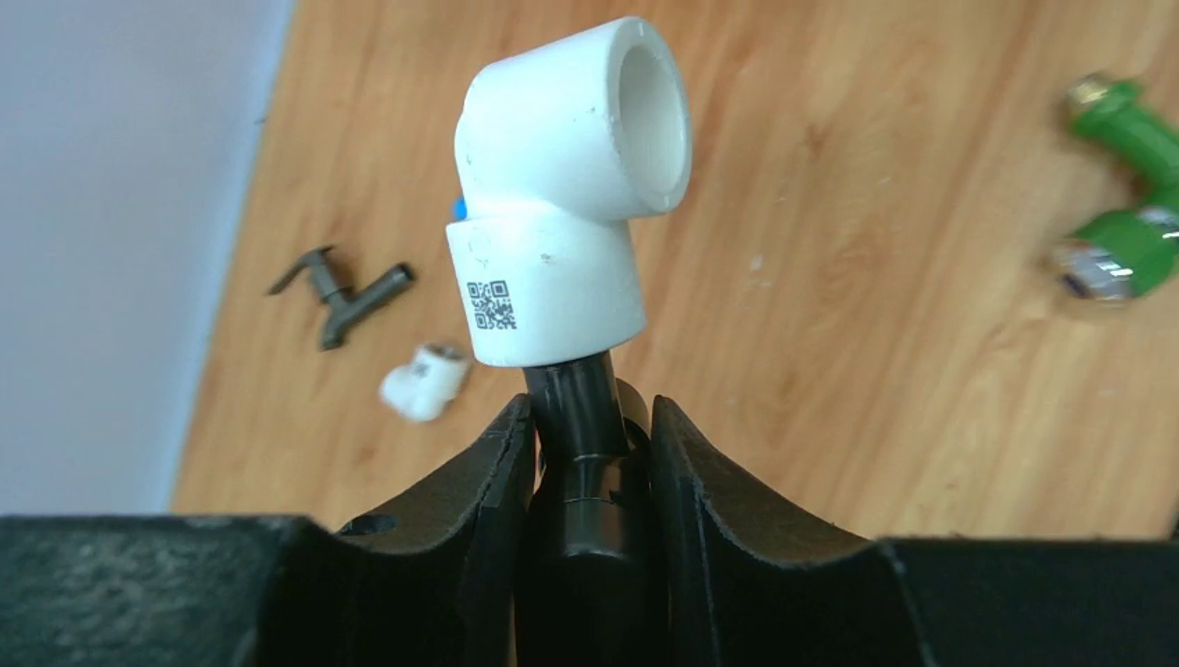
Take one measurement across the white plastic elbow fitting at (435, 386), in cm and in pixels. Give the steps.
True size ≈ 3.8 cm
Opposite edges: (409, 364), (450, 399)
Apparent size = sqrt((450 - 409)^2 + (399 - 364)^2) = 54 px
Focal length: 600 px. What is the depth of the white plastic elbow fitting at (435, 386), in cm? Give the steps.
Depth = focal length * true size / apparent size = 600 * 3.8 / 54 = 42.2 cm
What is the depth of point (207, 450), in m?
0.59
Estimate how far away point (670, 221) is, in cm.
37.2
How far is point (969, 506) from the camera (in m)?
0.29
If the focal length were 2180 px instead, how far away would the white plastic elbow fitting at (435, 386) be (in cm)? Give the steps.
Depth = focal length * true size / apparent size = 2180 * 3.8 / 54 = 153.4 cm
